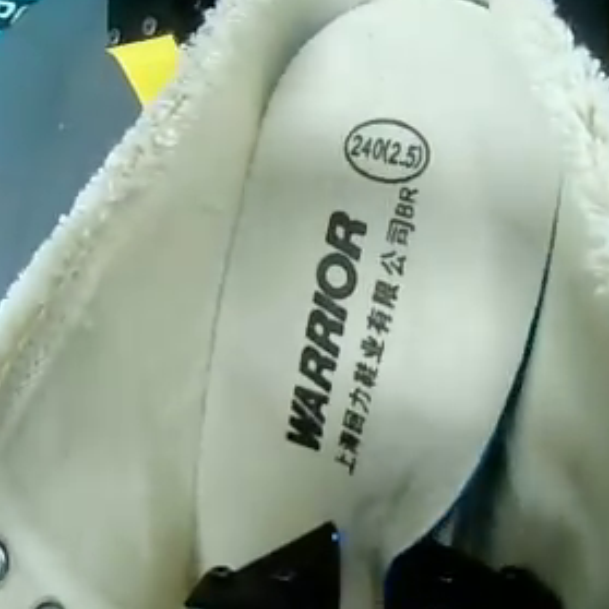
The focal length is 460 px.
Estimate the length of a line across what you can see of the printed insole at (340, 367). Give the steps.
Real size ≈ 6.1 cm
Edges: (214, 338), (505, 406)
Size in pixels = √((505 − 214)² + (406 − 338)²) = 299 px
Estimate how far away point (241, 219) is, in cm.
8.9
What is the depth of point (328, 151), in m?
0.083
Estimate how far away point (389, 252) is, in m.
0.085
